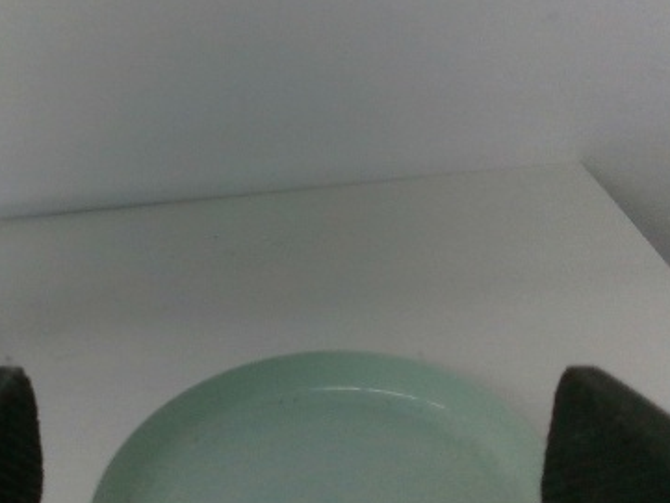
<question>In which direction and by how much should the end effector translate sideways to align with the green bowl at column 325, row 446? (in inches)</question>
<answer>Right: 1.2 in.</answer>
<question>To line the tool tip up with the green bowl at column 325, row 446, do you move up or down in the image?</question>
<answer>Down.</answer>
<question>If the hand keeps moving straight where it points, how far until the fingertips are level with the green bowl at column 325, row 446? (in inches)</question>
<answer>8.7 in.</answer>
